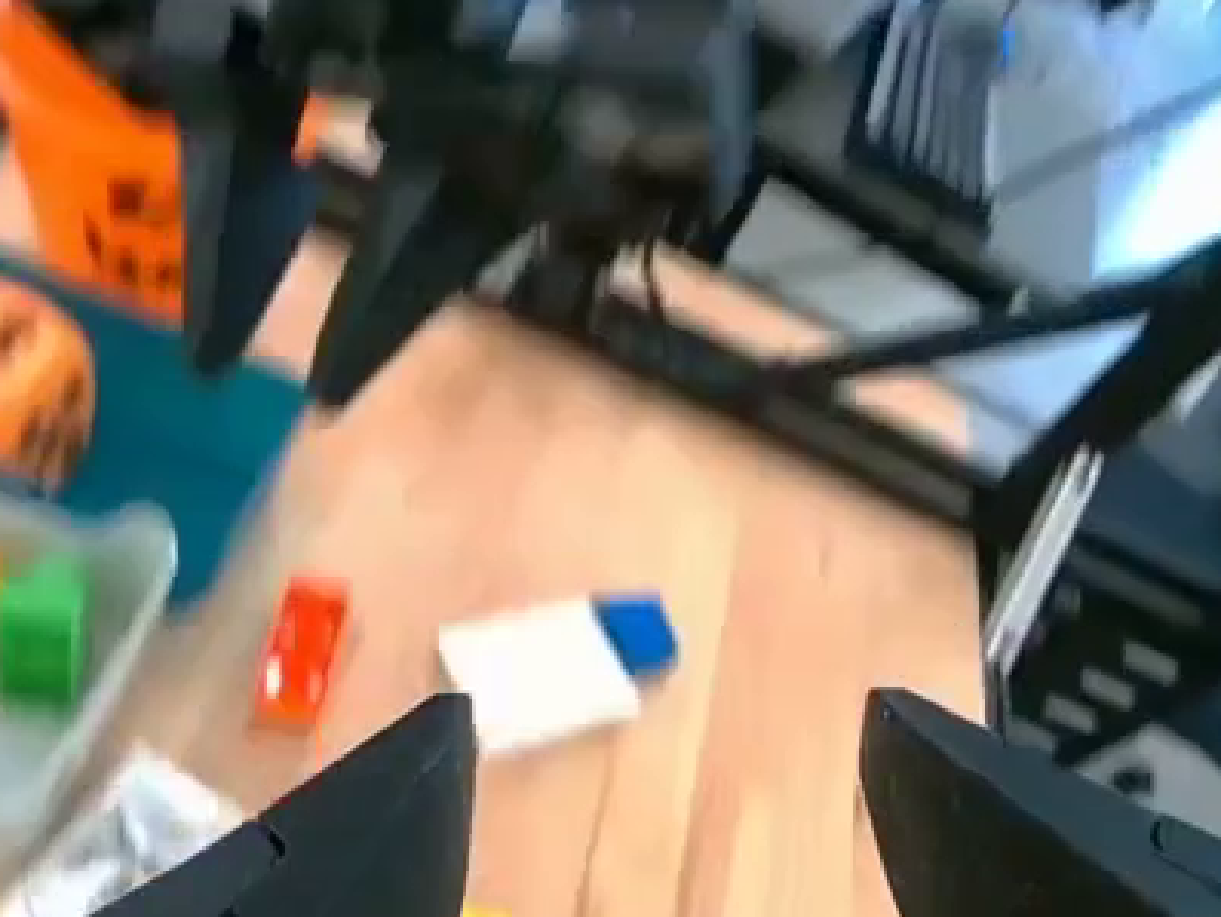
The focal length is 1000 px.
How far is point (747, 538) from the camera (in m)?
0.65
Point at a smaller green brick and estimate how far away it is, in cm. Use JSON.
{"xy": [41, 630], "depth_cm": 37.8}
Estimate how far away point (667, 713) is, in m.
0.54
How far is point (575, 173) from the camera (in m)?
0.23
